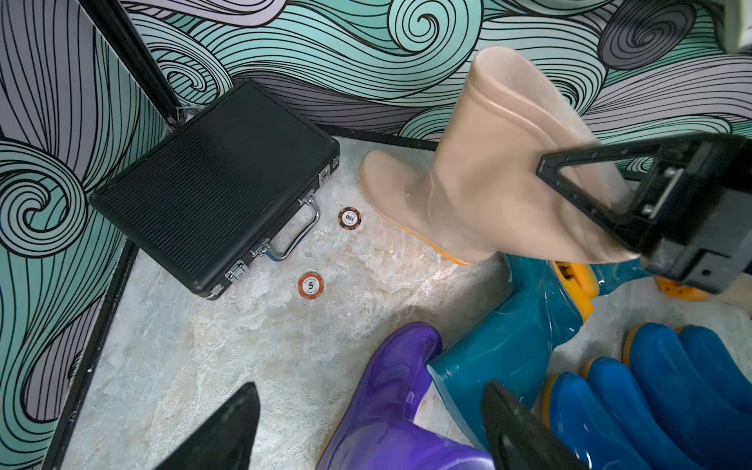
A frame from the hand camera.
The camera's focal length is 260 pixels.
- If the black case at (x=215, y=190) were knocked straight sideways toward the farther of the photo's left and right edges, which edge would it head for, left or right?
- Right
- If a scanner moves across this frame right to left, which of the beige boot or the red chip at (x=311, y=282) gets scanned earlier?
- The beige boot
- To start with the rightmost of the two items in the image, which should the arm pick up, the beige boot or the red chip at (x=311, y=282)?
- The beige boot
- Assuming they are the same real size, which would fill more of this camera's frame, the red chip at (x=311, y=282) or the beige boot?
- The beige boot
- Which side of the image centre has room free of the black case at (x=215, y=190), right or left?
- Right
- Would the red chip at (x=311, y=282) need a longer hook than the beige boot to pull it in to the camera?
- Yes
